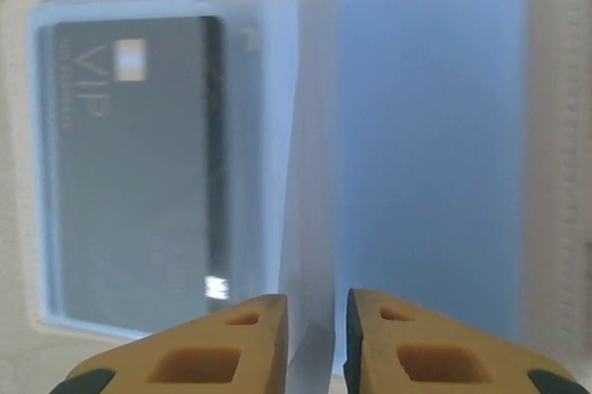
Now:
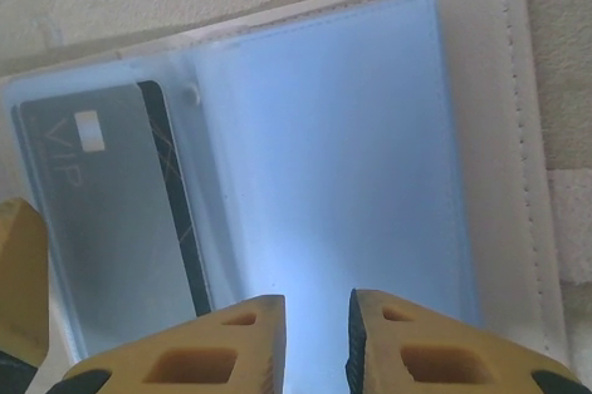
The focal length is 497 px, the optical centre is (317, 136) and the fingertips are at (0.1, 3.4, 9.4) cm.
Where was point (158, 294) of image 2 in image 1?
[169, 236]
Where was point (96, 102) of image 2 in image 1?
[146, 31]
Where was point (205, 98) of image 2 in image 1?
[264, 45]
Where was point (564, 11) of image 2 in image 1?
out of view
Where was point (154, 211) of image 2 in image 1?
[184, 148]
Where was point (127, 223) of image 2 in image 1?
[149, 160]
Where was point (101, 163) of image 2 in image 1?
[133, 95]
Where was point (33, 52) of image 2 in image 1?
out of view
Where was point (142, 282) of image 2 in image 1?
[152, 223]
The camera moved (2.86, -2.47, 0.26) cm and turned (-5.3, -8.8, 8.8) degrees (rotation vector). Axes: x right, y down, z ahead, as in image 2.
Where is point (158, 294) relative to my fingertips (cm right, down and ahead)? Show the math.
Match in image 1: (169, 236)
Lens distortion: small
With the camera's turn undone = (169, 236) rotated by (5.3, 8.8, -8.8) degrees = (263, 201)
Shift in x = 263 - 158 = 105 px
Pixels from centre = 263 - 317 = -54 px
Depth = (focal length × move right - pixels from centre × move ahead) / shift = (497 × 2.86 - (-54) × 0.26) / 105 = (1421.42 - (-14.04)) / 105 = 1435.46 / 105 = 13.7 cm
Right of the camera = (x - centre x) × depth / focal length = (158 - 317) × 13.7 / 497 = -4.4 cm
Down from the camera = (y - centre y) × depth / focal length = (294 - 136) × 13.7 / 497 = 4.4 cm
From the fingertips = (right, down, depth) - fingertips = (-4.4, 4.4, 13.7) - (0.1, 3.4, 9.4) = (-4.5, 1.0, 4.3) cm
Between the fingers? no
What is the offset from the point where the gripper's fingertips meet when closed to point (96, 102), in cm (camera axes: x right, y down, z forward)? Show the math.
Match in image 1: (146, 31)
Lens distortion: small
With the camera's turn undone = (146, 31) rotated by (5.3, 8.8, -8.8) degrees = (208, 9)
Shift in x = 208 - 96 = 112 px
Pixels from centre = 208 - 317 = -109 px
Depth = (focal length × move right - pixels from centre × move ahead) / shift = (497 × 2.86 - (-109) × 0.26) / 112 = (1421.42 - (-28.34)) / 112 = 1449.76 / 112 = 12.9 cm
Right of the camera = (x - centre x) × depth / focal length = (96 - 317) × 12.9 / 497 = -5.7 cm
Down from the camera = (y - centre y) × depth / focal length = (102 - 136) × 12.9 / 497 = -0.9 cm
From the fingertips = (right, down, depth) - fingertips = (-5.7, -0.9, 12.9) - (0.1, 3.4, 9.4) = (-5.8, -4.3, 3.5) cm
Between the fingers? no
